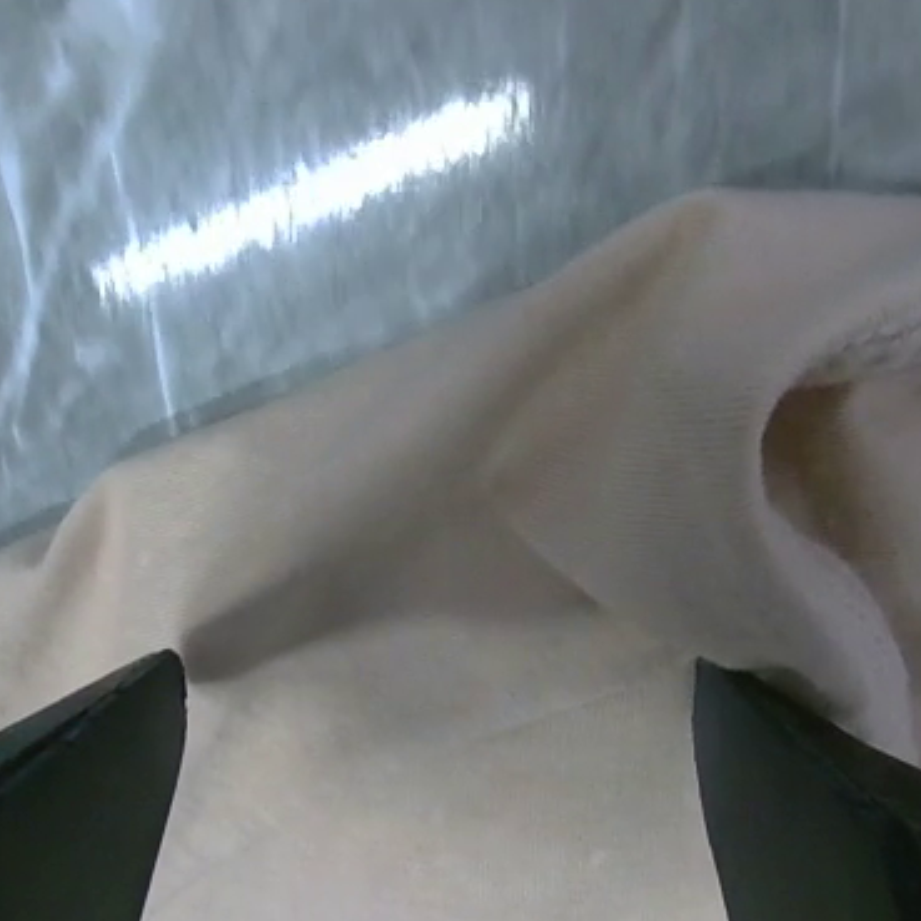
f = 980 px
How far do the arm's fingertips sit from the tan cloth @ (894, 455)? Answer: I'd put it at 7.2 centimetres.
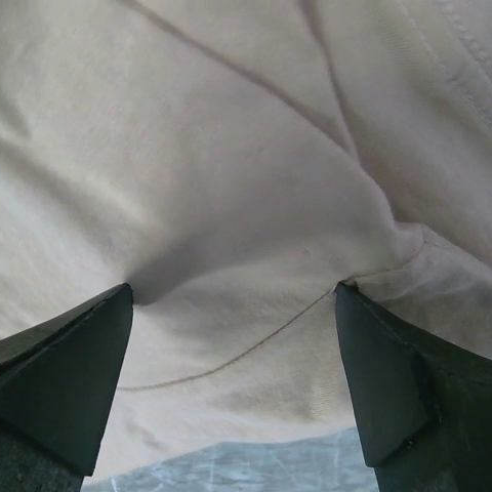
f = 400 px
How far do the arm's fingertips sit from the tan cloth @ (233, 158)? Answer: I'd put it at 5.0 centimetres.
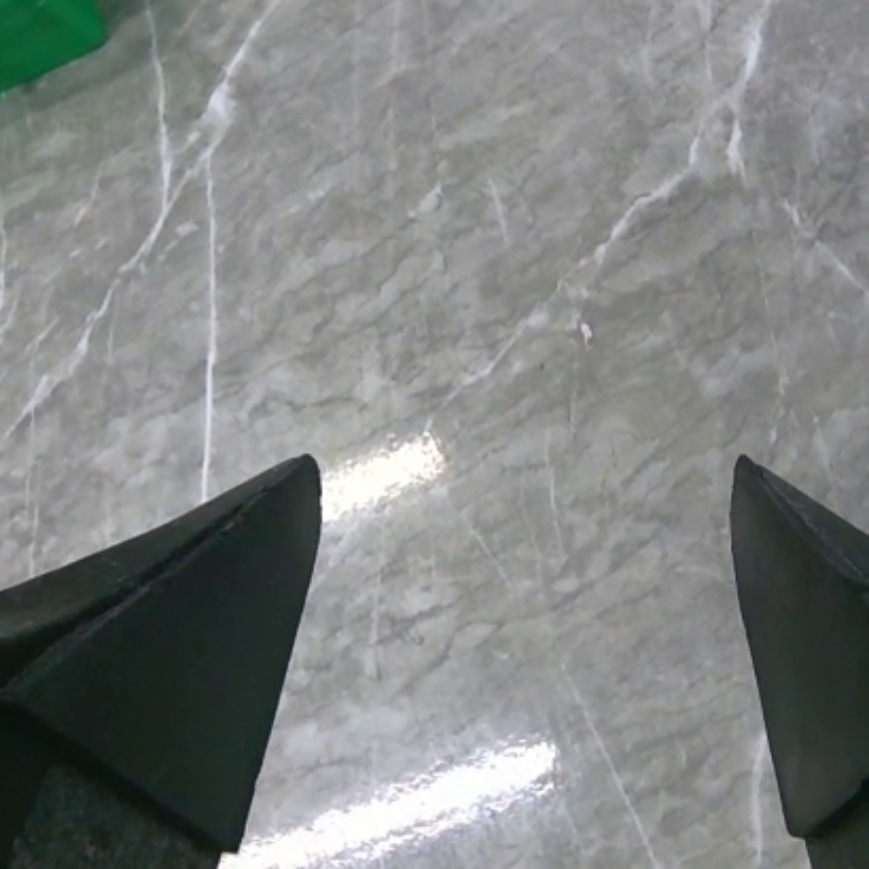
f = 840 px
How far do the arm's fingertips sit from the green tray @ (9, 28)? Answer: I'd put it at 31.4 centimetres.
